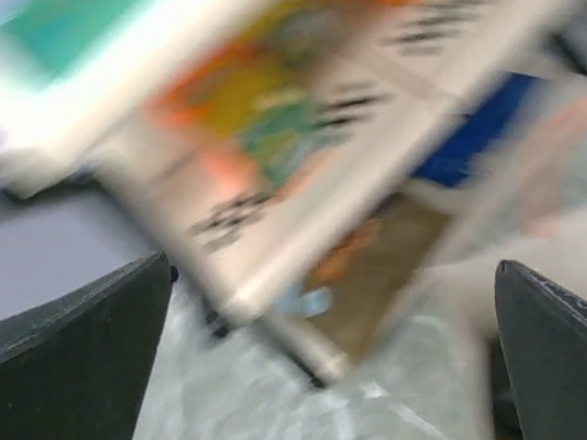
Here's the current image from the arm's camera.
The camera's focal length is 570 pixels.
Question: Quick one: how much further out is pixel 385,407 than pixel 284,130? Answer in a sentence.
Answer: How much farther pixel 385,407 is than pixel 284,130 from the camera: 14.6 centimetres.

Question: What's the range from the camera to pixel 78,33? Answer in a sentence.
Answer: The range from the camera to pixel 78,33 is 27.1 centimetres.

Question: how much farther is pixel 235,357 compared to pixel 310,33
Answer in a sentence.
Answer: Relative to pixel 310,33, pixel 235,357 is further back by 15.6 centimetres.

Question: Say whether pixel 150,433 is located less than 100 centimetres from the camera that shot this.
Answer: yes

